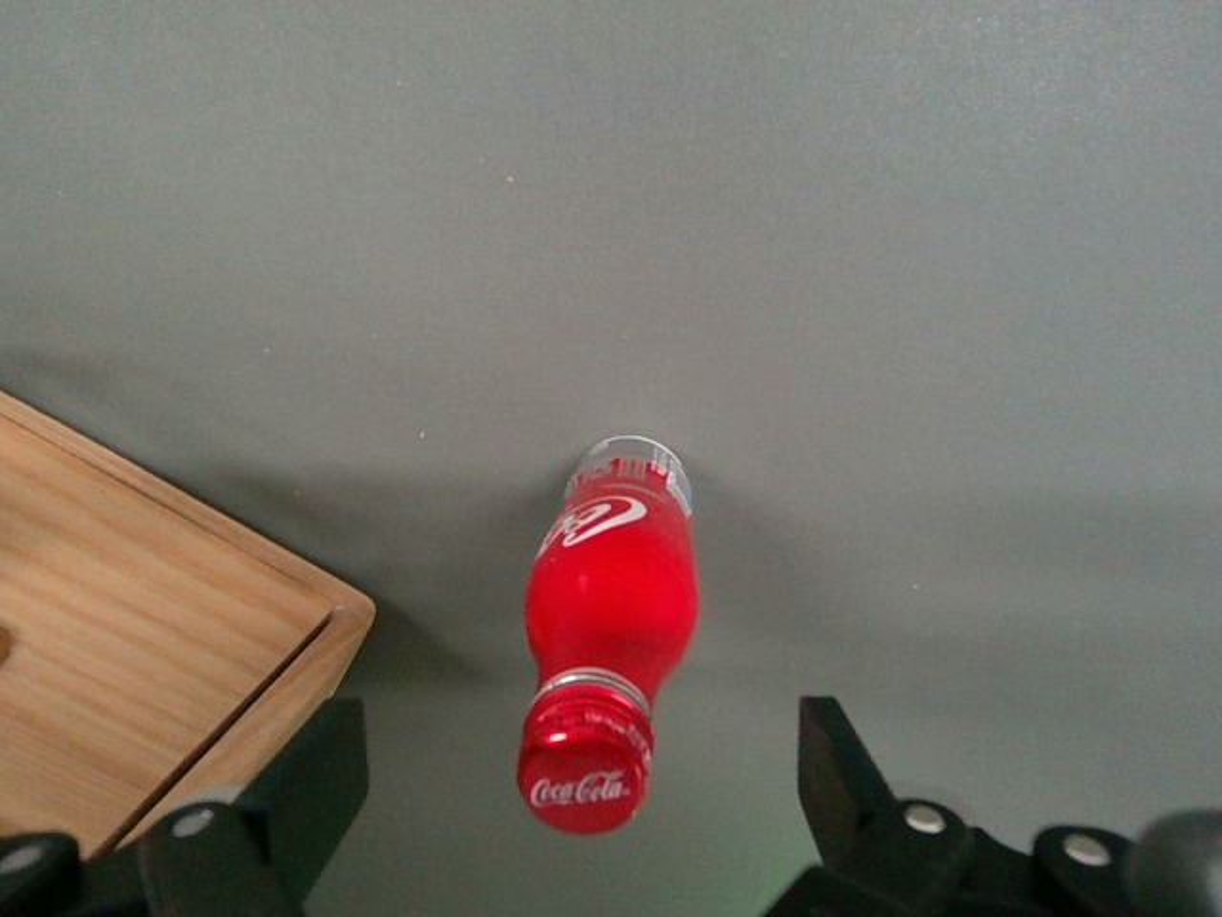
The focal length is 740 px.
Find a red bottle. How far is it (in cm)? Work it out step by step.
Location: (613, 600)
Edges: (528, 630), (690, 638)
Apparent size = √((690 - 528)² + (638 - 630)²) = 162 px
Physical size ≈ 4.6 cm
Depth = focal length × physical size / apparent size = 740 × 4.6 / 162 = 21.0 cm
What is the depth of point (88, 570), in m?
0.257
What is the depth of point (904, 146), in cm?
27.9
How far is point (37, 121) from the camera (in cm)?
28.8
